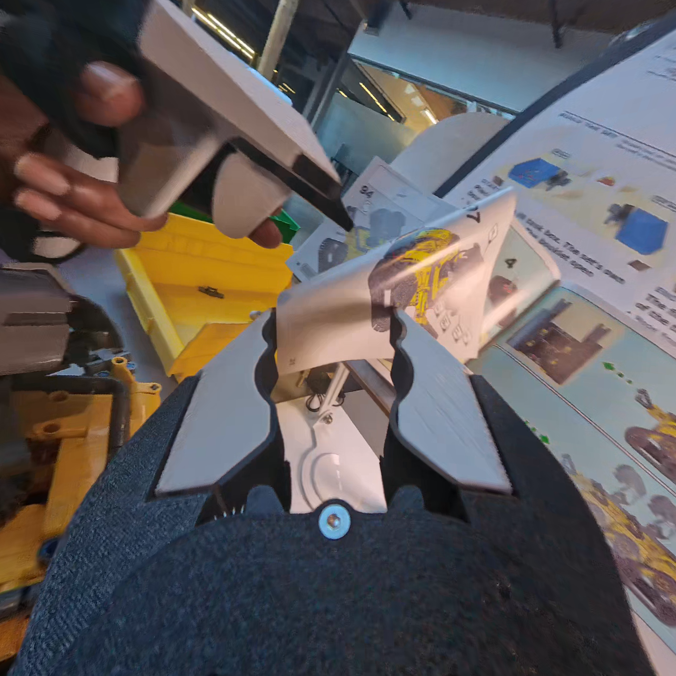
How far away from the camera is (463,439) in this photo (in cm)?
7.1

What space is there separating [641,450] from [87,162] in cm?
30.6

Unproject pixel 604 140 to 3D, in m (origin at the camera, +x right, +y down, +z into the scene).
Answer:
(0.191, -0.142, 0.204)

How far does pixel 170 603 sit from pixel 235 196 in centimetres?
16.8

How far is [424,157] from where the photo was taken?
251 mm

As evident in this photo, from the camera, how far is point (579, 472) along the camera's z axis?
0.495 ft

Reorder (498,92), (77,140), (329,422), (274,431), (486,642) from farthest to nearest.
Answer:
(498,92)
(329,422)
(77,140)
(274,431)
(486,642)

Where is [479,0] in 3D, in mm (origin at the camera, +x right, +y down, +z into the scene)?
(1740, -4148, 3483)

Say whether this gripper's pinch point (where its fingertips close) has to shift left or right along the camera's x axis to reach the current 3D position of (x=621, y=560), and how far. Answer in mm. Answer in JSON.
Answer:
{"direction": "right", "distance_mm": 138}

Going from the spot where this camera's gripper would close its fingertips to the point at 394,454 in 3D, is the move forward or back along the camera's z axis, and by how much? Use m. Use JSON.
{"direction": "back", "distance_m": 0.077}

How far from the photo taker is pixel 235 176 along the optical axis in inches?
6.02

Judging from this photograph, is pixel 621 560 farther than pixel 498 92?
No

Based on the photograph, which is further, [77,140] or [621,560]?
[621,560]

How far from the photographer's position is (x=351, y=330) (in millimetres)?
137

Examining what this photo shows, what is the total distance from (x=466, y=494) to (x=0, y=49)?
6.89 inches

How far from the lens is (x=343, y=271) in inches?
5.10

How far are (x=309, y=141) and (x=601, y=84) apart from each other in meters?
0.289

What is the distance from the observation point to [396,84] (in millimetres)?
4739

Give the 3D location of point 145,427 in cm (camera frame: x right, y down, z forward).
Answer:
(-5.0, 2.3, 7.4)

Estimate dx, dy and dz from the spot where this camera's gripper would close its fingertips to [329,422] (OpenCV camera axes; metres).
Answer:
(-0.011, 0.118, 0.194)

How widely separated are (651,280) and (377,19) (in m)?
6.642

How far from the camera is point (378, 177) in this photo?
0.245 m

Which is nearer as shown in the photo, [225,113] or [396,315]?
[225,113]

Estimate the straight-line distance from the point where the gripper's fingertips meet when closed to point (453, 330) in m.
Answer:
0.070

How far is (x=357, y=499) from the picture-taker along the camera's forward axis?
0.995ft

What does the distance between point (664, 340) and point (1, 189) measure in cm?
33.6

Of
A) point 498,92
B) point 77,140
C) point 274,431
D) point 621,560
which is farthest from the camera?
point 498,92
